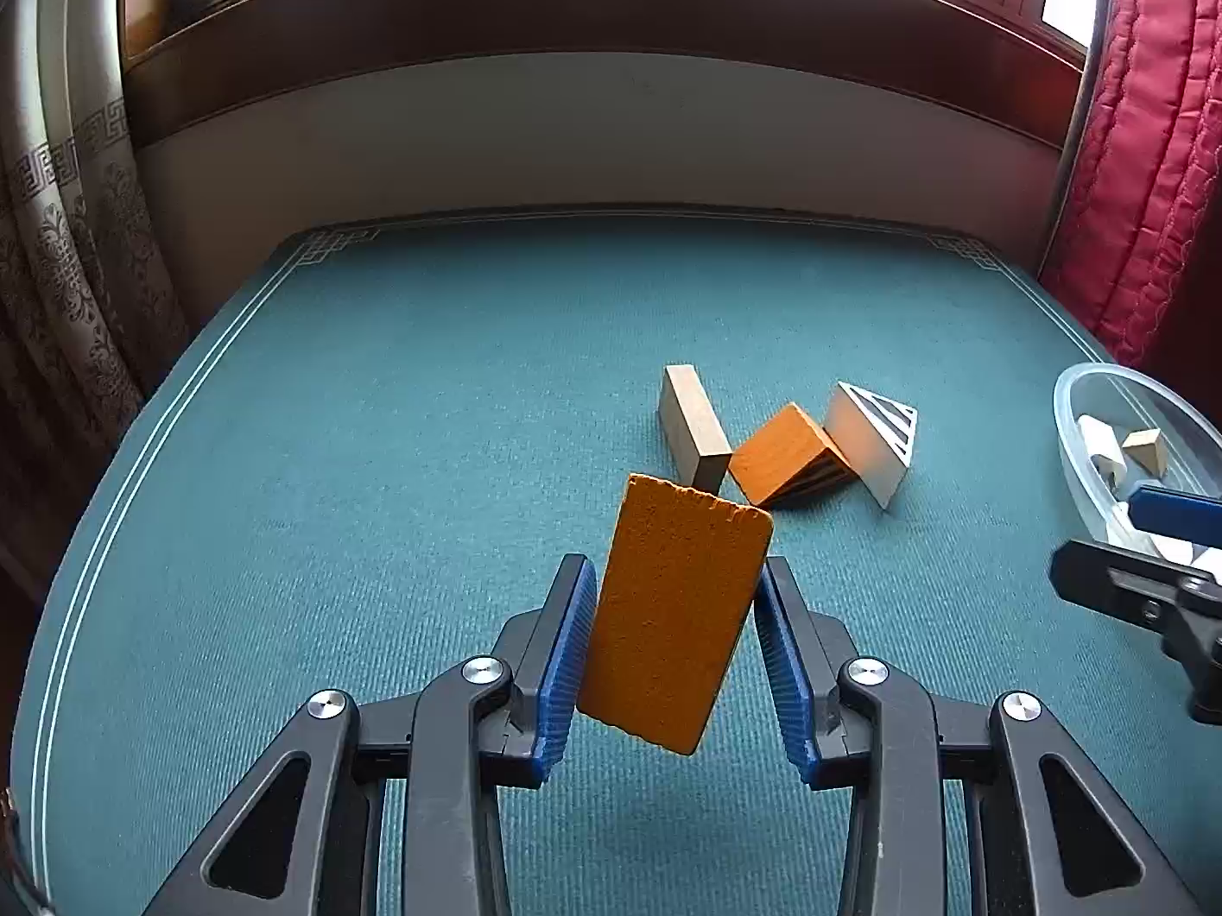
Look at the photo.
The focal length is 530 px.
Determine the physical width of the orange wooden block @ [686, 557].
~0.029 metres.
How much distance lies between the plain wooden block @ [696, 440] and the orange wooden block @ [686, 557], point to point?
~0.114 metres.
